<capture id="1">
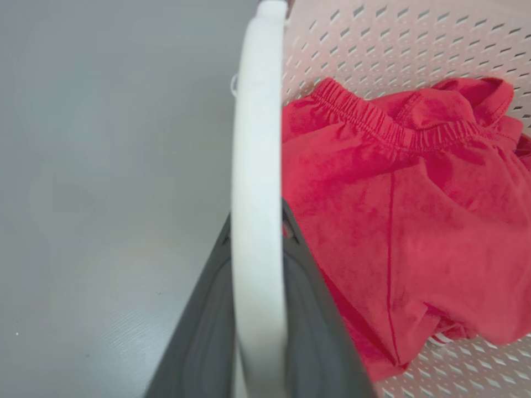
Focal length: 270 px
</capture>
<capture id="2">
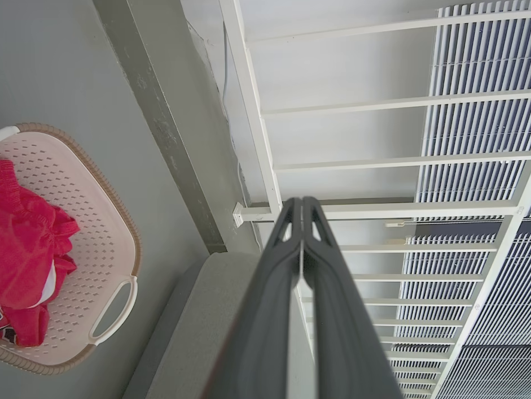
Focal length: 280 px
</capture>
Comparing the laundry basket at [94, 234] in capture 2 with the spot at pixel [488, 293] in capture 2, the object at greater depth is the spot at pixel [488, 293] in capture 2.
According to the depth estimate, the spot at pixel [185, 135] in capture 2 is 0.745 meters from the camera.
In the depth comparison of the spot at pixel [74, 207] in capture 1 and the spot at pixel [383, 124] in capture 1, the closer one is the spot at pixel [383, 124] in capture 1.
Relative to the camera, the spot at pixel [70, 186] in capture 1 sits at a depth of 0.202 meters.
